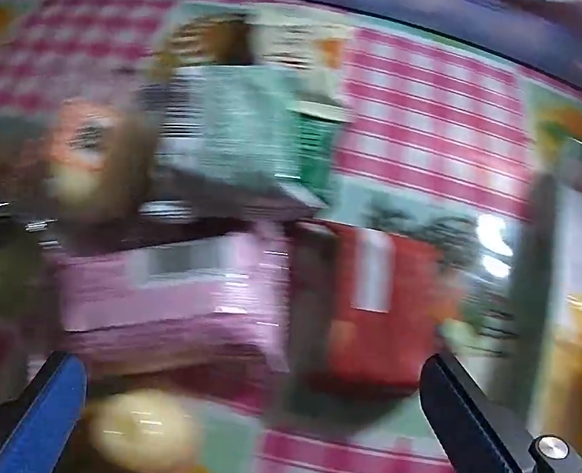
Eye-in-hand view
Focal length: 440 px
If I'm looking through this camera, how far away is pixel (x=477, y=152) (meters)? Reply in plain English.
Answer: Measured from the camera, pixel (x=477, y=152) is 0.239 meters away.
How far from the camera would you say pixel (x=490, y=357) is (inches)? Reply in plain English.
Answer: The distance between the lens and pixel (x=490, y=357) is 7.6 inches.
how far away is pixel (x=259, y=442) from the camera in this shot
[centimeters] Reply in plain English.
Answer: Along the camera's viewing axis, pixel (x=259, y=442) is 17.1 centimeters out.
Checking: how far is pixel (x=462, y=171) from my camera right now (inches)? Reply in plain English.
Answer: Measured from the camera, pixel (x=462, y=171) is 9.2 inches away.
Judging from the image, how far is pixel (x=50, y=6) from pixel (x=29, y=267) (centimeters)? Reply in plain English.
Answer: The straight-line distance between pixel (x=50, y=6) and pixel (x=29, y=267) is 22.7 centimeters.
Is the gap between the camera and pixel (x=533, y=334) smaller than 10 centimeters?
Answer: nope
